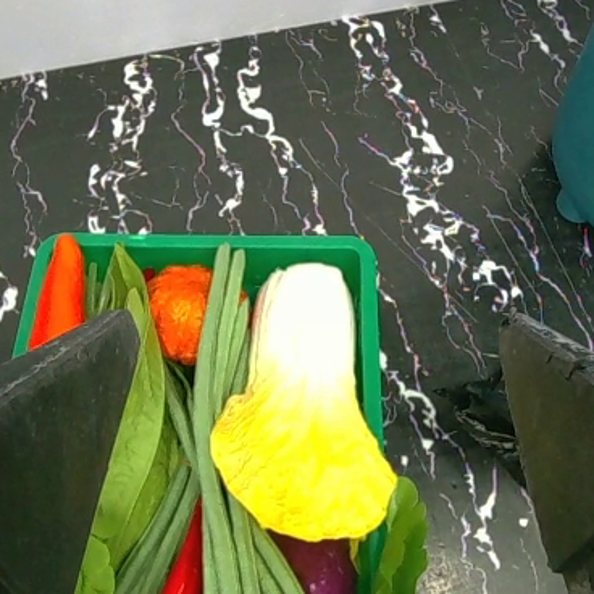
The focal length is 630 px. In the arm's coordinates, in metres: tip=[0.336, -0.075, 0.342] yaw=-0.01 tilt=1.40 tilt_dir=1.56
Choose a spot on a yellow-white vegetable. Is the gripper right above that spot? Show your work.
Yellow-white vegetable: at (296, 454)
Where the gripper would land: (306, 483)
Error right in the picture ≈ -0.006 m
Error up in the picture ≈ 0.016 m
Picture right, in the arm's axes = (cos(yaw), sin(yaw)) = (cos(-0.01), sin(-0.01)) = (1.000, -0.010)
Picture up, in the arm's axes = (-sin(yaw), cos(yaw)) = (0.010, 1.000)
Move = error right * picture right + error up * picture up = -0.006 * (1.000, -0.010) + 0.016 * (0.010, 1.000) = (-0.006, 0.016) m
Target = tip + move = (0.336, -0.075) + (-0.006, 0.016) = (0.330, -0.059) m
Distance to move = sqrt((-0.006)^2 + 0.016^2) = 0.017 m
Lined up (within 0.02 m)? 0.017 < 0.02, so yes
